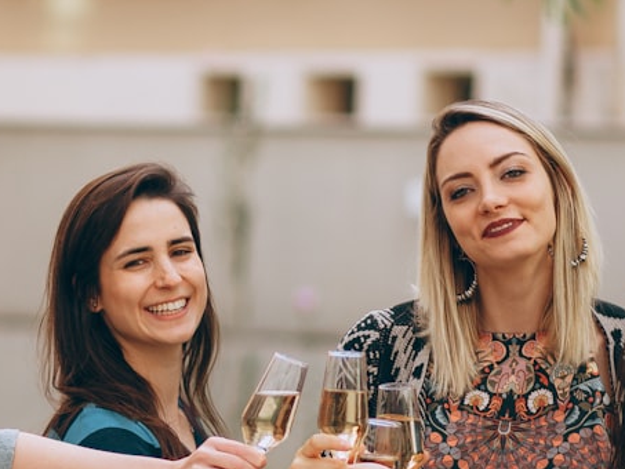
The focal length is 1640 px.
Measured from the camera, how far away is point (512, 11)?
14.6 m

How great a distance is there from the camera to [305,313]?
1089 cm

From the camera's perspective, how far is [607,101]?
14.1 m

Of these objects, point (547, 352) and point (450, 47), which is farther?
point (450, 47)

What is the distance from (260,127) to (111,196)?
28.1ft

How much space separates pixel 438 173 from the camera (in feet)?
9.09

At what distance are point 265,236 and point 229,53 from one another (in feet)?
17.2

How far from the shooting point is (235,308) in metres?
11.1

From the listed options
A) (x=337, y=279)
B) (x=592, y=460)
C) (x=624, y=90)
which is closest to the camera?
(x=592, y=460)

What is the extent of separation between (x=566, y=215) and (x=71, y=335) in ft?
2.81

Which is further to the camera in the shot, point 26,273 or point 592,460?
point 26,273

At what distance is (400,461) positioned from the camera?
2.21m

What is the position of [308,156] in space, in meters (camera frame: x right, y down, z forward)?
(-0.03, -0.52, 10.99)

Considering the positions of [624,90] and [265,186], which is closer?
[265,186]

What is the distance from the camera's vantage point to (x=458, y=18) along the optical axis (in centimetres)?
1488

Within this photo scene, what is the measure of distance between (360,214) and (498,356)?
8085 millimetres

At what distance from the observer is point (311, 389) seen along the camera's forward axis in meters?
9.99

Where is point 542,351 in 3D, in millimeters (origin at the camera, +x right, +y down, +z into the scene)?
(383, 194, 2730)

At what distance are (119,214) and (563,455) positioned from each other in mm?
807

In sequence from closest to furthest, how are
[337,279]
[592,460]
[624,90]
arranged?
[592,460] < [337,279] < [624,90]

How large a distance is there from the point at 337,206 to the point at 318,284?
1.77ft

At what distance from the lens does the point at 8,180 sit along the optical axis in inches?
471

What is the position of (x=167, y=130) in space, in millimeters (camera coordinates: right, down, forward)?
(-1002, -719, 11356)
